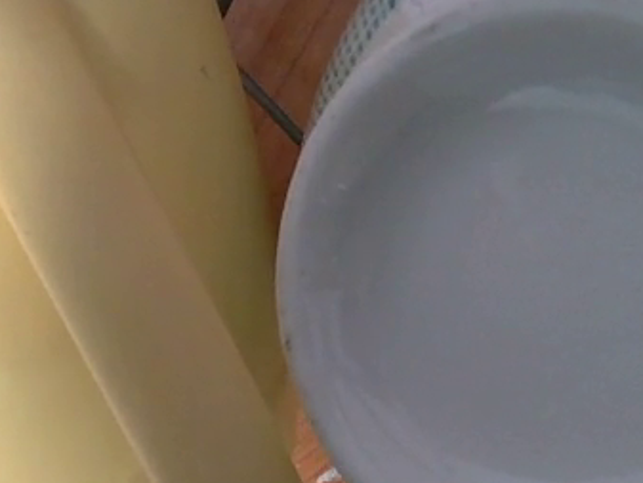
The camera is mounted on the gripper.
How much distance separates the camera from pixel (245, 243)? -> 10.2 centimeters
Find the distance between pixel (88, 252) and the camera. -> 7.2 centimeters
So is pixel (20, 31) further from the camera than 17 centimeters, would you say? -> nope
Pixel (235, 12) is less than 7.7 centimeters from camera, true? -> nope
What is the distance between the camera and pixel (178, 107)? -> 9.4 centimeters
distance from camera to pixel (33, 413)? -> 9.0 centimeters
